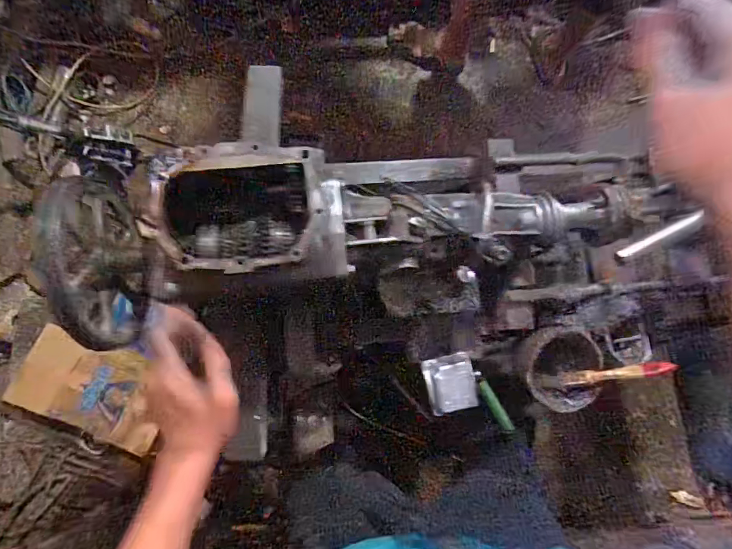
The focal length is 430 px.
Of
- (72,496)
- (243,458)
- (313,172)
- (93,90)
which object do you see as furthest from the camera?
(93,90)

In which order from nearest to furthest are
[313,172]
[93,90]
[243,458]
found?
[313,172] < [243,458] < [93,90]

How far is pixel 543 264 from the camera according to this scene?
0.626m

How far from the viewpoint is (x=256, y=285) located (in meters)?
0.683

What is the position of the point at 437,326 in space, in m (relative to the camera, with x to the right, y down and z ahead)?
(0.118, 0.085, 0.710)

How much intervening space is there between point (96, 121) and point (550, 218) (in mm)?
1363

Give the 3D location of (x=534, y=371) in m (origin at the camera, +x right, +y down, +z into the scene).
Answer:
(0.257, 0.148, 0.662)

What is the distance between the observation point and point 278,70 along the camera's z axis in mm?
718

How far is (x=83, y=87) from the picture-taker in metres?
1.320

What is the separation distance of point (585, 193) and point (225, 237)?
19.73 inches

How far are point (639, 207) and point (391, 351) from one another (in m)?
0.414

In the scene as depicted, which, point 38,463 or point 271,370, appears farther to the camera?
point 38,463

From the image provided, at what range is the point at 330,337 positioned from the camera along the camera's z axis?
0.727 meters

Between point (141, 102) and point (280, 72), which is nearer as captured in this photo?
point (280, 72)

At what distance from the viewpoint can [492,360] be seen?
26.93 inches

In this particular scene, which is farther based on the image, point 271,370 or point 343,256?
point 271,370

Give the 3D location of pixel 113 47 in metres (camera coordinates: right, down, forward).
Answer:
(-0.789, -0.710, 1.352)

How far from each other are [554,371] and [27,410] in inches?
54.06

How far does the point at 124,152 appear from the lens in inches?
48.45

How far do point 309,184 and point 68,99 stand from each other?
1.206m

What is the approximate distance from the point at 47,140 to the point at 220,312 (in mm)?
1038

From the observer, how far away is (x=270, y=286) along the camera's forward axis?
0.694 metres

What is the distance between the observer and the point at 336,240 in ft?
1.723
